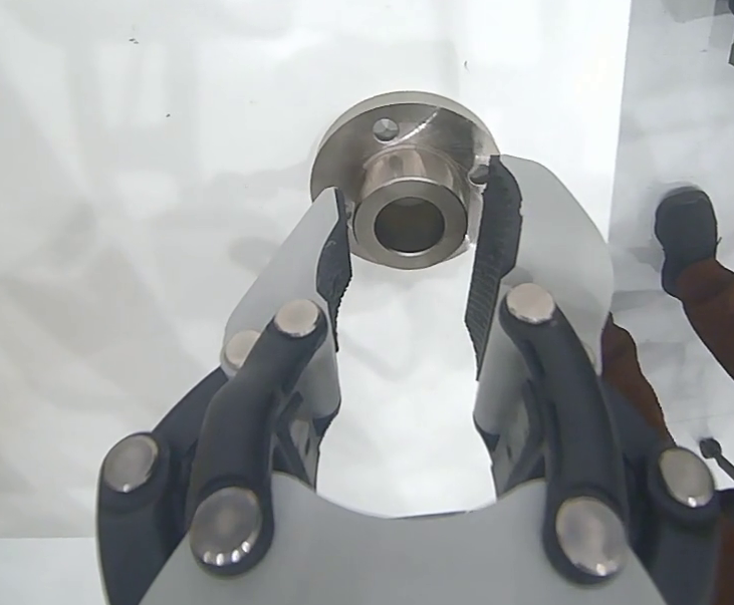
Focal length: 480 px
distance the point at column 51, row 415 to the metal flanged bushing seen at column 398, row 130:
20.8 centimetres
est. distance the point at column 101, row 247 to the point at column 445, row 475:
18.8 centimetres
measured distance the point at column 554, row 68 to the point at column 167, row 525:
12.0 centimetres
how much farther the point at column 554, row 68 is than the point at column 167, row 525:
3.7 centimetres
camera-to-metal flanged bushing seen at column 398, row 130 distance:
12.0 centimetres
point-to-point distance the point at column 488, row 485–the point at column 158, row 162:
22.2 centimetres
